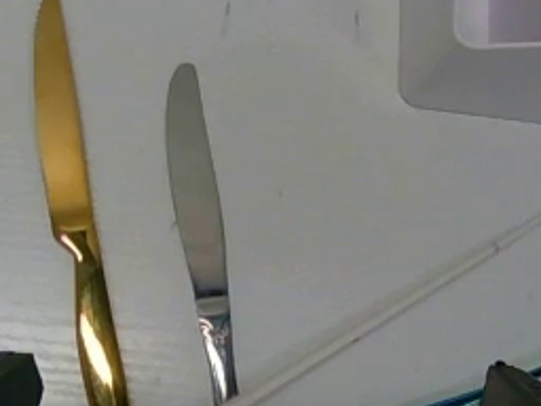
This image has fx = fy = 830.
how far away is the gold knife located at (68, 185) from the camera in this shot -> 36.6 centimetres
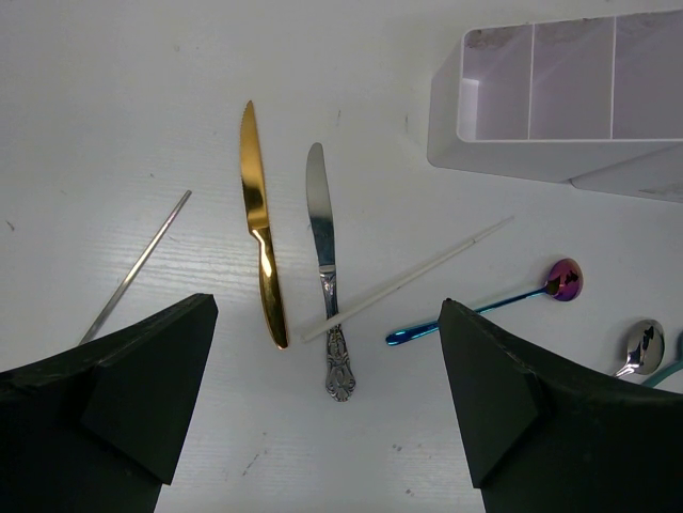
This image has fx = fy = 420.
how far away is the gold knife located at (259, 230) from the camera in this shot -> 36.3 centimetres
